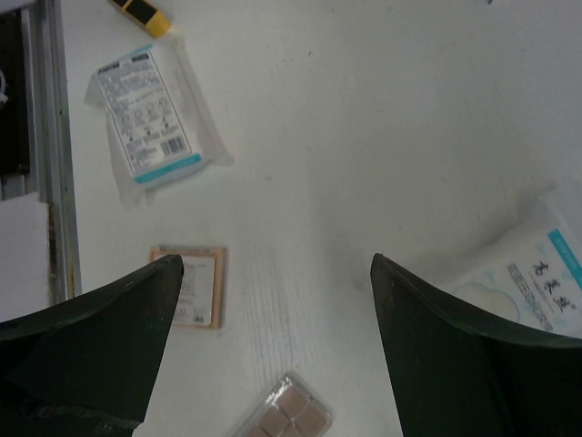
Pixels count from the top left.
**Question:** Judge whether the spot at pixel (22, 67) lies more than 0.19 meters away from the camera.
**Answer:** yes

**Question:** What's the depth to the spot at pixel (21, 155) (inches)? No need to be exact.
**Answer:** It's roughly 15 inches from the lens.

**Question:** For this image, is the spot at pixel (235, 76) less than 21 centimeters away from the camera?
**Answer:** no

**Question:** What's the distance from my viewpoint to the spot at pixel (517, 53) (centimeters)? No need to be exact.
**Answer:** Roughly 30 centimeters.

